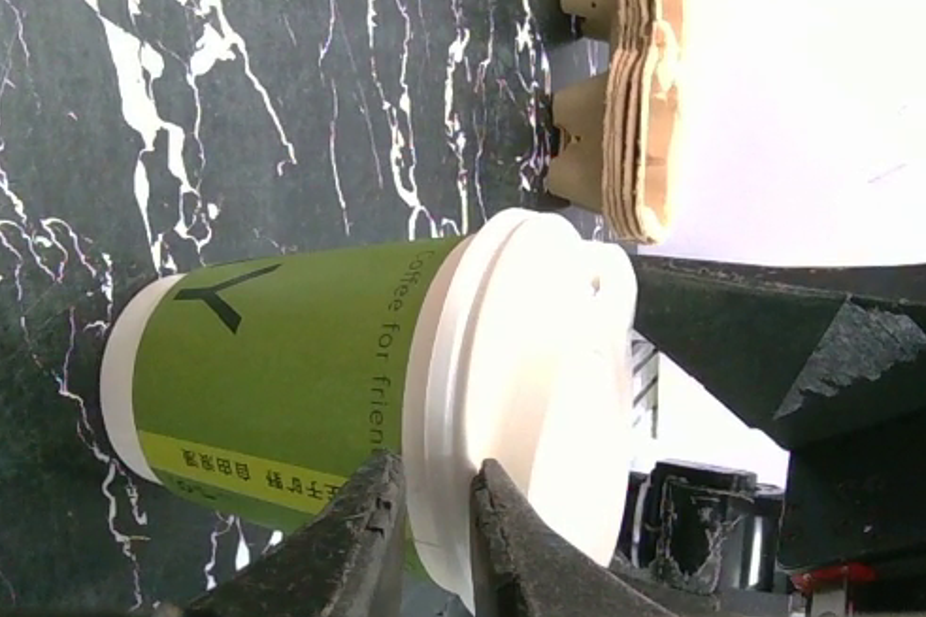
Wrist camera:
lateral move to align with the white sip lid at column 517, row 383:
Right 1.6 centimeters
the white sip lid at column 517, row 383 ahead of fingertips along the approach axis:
1.6 centimeters
